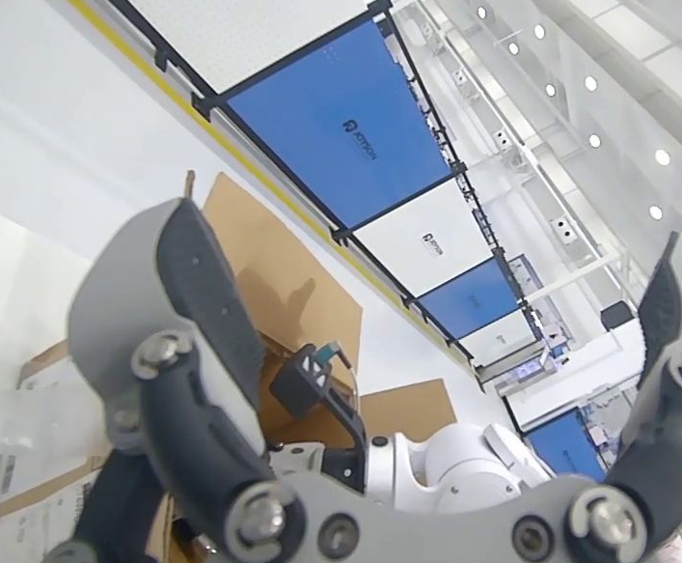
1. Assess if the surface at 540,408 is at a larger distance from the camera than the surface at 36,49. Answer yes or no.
Yes
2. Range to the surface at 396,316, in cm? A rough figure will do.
435 cm
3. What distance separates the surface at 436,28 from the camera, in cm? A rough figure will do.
753 cm
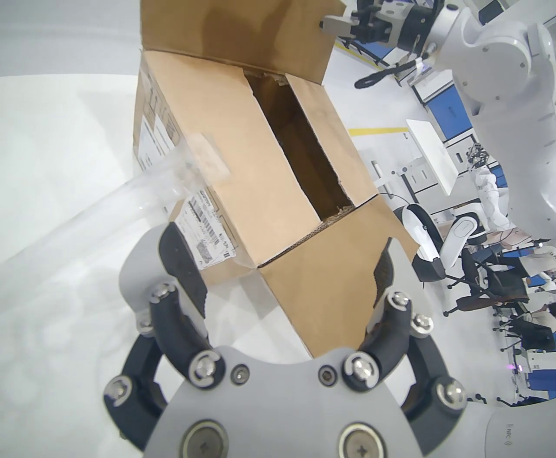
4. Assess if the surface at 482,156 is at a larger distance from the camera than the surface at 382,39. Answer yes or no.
Yes
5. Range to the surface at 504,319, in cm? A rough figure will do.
352 cm
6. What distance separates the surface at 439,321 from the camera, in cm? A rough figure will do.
218 cm
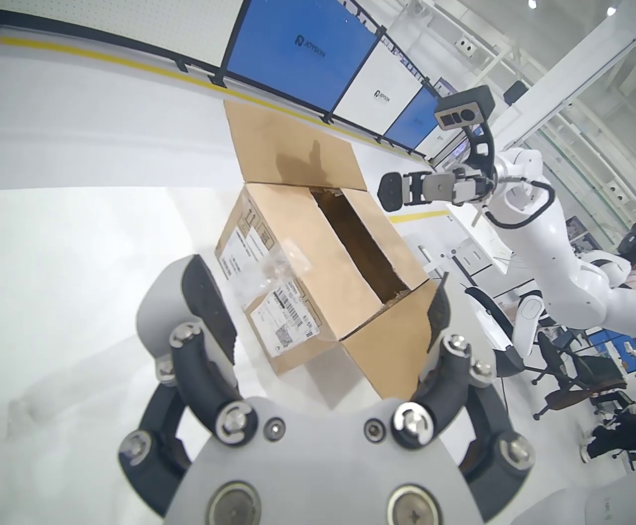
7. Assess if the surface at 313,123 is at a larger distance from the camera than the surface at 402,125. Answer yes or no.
No
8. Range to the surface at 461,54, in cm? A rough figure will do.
471 cm
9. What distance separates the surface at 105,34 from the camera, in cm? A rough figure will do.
137 cm
